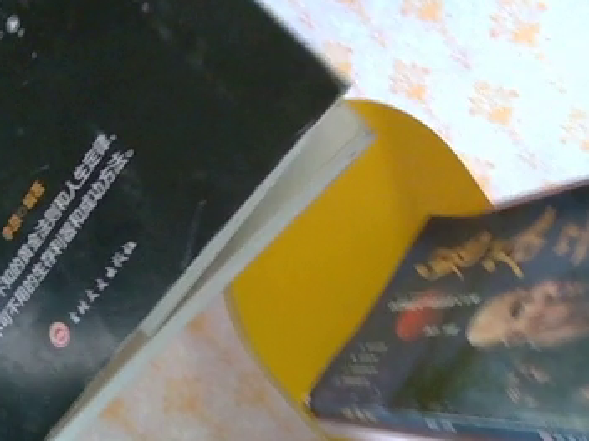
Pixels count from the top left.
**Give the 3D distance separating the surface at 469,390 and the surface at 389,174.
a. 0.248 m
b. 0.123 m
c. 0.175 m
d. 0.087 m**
c

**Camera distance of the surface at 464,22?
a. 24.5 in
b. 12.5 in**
a

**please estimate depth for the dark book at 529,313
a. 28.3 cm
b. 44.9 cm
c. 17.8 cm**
a

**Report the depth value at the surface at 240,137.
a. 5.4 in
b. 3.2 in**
a

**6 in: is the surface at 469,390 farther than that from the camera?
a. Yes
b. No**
a

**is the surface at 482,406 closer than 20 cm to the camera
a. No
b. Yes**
a

